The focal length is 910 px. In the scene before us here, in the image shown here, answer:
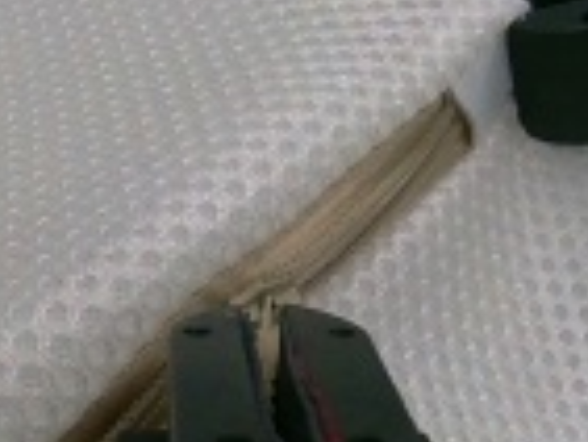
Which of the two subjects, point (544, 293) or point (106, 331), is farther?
point (544, 293)

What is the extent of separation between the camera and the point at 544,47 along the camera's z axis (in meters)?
0.15

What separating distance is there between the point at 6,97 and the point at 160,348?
0.222ft

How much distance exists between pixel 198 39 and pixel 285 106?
26mm

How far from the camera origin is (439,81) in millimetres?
147

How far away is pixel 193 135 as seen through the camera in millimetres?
123

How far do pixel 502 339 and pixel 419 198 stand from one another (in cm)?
2.5

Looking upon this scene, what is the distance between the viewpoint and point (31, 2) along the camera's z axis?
172mm

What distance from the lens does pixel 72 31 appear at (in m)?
0.16

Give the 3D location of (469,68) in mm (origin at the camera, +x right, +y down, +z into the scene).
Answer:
(27, -24, 154)

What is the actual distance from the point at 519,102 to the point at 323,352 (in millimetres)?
86

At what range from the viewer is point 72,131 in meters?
0.14

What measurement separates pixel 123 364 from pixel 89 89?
5.9 cm

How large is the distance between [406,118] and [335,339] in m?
0.05

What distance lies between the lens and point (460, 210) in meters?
0.15

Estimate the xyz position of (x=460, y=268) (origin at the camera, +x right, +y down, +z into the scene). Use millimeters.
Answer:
(25, 8, 142)

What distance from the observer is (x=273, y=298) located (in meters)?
0.12

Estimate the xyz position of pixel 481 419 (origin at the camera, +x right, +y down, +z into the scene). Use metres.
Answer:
(0.026, 0.029, 0.132)

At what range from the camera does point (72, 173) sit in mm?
124

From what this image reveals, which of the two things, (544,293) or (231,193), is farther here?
(544,293)
